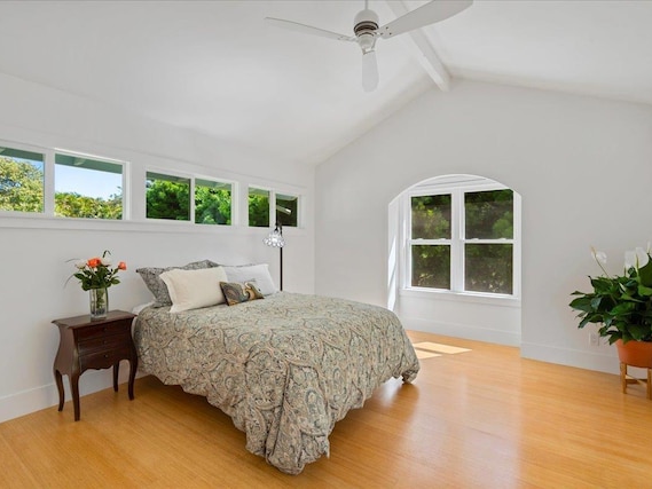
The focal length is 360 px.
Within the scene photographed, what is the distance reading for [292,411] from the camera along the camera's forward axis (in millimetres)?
1946

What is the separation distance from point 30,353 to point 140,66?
7.74 feet

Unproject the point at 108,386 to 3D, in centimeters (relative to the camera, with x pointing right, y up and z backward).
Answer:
(-190, -124, -315)

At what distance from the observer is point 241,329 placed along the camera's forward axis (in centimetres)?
242

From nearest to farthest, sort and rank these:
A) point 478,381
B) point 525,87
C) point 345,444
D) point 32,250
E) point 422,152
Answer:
point 345,444 → point 32,250 → point 478,381 → point 525,87 → point 422,152

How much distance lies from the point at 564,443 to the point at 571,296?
6.23ft

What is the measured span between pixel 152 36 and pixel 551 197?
393 centimetres

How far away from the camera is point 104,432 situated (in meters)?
2.42

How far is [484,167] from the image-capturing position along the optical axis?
13.8ft

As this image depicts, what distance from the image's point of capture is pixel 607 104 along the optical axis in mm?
3460

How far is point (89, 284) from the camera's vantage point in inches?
109

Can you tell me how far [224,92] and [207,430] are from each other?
2893 millimetres

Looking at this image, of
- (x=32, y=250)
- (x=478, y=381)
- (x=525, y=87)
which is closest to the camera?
(x=32, y=250)

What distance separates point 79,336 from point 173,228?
55.0 inches

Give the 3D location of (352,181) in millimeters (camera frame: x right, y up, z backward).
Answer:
(384, 920, -5294)

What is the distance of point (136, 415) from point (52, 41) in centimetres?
269

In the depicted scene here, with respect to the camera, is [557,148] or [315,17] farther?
[557,148]

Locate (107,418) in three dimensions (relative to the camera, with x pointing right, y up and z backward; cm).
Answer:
(-158, -126, -262)

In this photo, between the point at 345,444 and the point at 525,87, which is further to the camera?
the point at 525,87

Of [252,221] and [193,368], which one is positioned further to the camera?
[252,221]

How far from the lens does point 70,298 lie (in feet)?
9.68

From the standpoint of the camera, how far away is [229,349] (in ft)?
7.64

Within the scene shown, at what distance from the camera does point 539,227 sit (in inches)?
153
